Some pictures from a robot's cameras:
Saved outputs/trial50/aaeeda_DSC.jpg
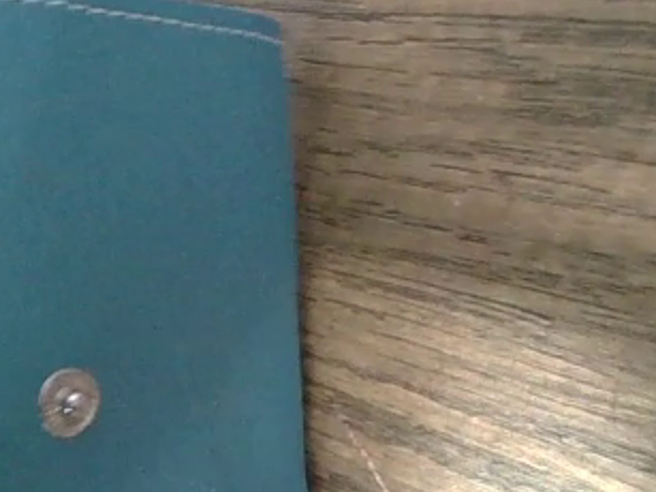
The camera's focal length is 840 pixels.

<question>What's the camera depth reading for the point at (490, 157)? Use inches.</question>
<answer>Around 5.0 in.</answer>
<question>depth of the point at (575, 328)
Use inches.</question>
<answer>Around 4.8 in.</answer>
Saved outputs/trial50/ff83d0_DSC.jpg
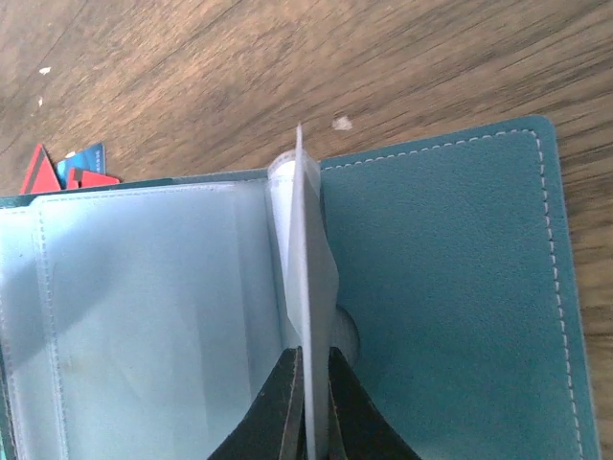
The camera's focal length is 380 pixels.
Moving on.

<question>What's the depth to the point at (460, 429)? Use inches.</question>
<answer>Around 3.8 in.</answer>
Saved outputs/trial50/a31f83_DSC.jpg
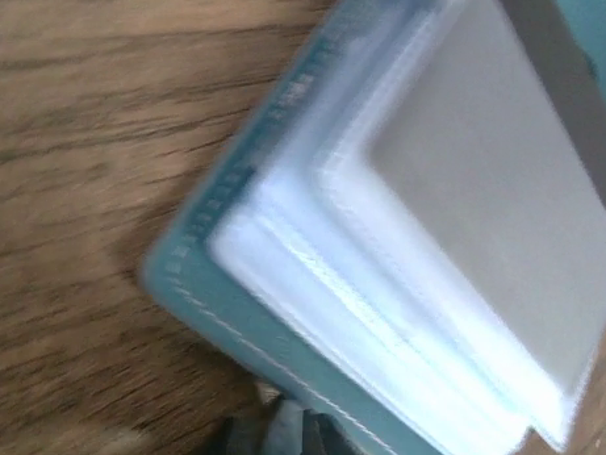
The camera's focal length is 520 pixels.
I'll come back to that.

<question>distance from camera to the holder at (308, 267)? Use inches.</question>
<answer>Around 3.3 in.</answer>
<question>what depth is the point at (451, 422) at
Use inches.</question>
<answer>Around 4.0 in.</answer>
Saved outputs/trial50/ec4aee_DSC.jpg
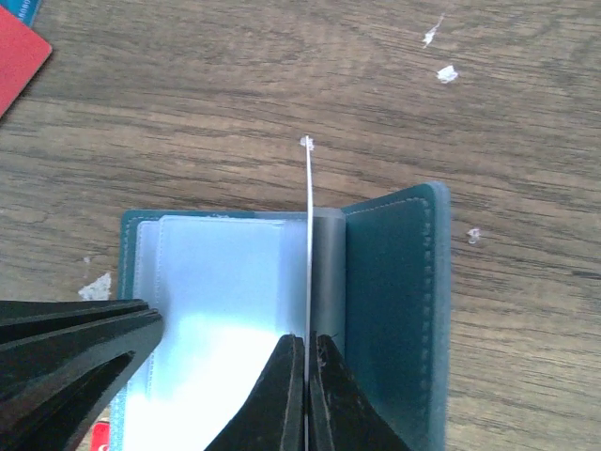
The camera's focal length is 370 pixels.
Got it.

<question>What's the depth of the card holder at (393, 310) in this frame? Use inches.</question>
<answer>Around 3.8 in.</answer>
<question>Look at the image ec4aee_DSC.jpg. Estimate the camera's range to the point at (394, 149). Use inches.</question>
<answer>Around 5.9 in.</answer>
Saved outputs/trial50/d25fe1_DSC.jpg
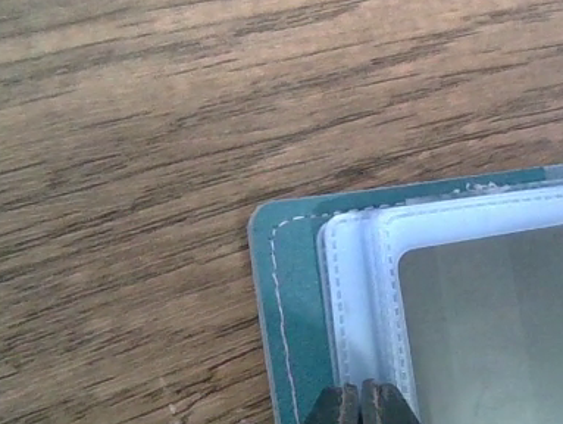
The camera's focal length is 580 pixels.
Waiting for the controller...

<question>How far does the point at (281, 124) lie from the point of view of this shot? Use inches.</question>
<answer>Around 4.1 in.</answer>
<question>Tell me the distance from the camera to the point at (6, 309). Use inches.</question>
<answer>Around 3.8 in.</answer>
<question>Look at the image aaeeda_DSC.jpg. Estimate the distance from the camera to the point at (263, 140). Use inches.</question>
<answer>Around 5.0 in.</answer>
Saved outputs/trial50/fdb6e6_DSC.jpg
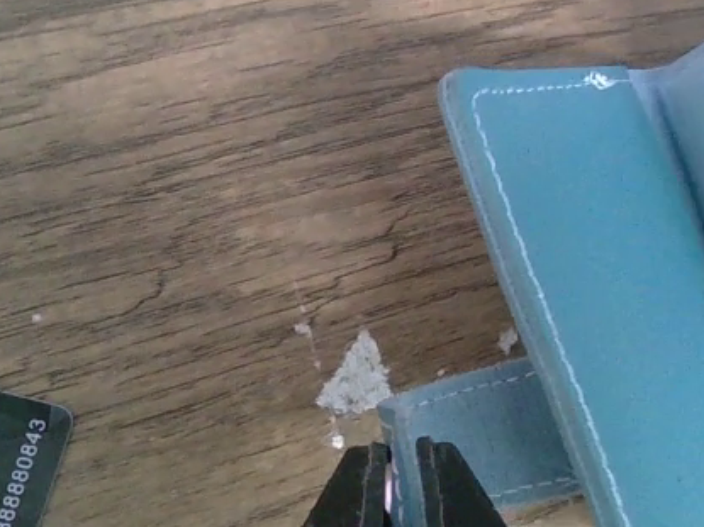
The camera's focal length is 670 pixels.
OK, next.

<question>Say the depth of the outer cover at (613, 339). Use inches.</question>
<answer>Around 3.8 in.</answer>
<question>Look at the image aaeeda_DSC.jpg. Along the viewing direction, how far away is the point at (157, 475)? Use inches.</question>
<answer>Around 4.4 in.</answer>
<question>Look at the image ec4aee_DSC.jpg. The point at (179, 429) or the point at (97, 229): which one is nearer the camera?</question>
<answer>The point at (179, 429).</answer>
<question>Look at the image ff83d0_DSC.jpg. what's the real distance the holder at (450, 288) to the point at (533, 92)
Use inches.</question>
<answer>Around 2.0 in.</answer>
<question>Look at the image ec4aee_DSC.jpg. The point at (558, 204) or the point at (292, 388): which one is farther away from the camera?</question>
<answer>The point at (558, 204).</answer>
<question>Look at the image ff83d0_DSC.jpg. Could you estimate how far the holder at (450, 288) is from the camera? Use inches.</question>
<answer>Around 3.8 in.</answer>
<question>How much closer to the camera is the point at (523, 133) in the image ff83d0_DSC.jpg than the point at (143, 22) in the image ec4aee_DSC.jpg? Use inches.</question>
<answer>3.0 in.</answer>
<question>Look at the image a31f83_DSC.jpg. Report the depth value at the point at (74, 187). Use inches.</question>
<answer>Around 3.1 in.</answer>
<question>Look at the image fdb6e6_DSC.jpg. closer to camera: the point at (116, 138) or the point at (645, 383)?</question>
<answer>The point at (645, 383).</answer>
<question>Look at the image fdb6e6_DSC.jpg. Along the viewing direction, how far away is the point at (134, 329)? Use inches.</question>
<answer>Around 5.0 in.</answer>
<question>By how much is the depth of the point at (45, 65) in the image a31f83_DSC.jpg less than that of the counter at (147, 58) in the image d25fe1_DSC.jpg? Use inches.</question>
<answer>1.0 in.</answer>
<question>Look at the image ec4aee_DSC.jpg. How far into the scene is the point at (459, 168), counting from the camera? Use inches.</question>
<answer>Around 5.7 in.</answer>
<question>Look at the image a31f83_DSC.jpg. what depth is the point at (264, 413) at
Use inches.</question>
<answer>Around 3.9 in.</answer>
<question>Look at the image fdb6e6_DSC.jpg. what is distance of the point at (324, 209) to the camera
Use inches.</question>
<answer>Around 5.2 in.</answer>
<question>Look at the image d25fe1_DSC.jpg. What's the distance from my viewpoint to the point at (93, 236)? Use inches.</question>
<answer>Around 3.9 in.</answer>
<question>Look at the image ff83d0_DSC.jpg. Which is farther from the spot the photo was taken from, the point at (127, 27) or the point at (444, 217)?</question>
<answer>The point at (127, 27).</answer>
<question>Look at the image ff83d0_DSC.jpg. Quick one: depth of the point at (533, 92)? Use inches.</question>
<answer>Around 3.5 in.</answer>
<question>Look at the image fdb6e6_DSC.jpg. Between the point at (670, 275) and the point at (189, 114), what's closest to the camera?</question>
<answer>The point at (670, 275).</answer>
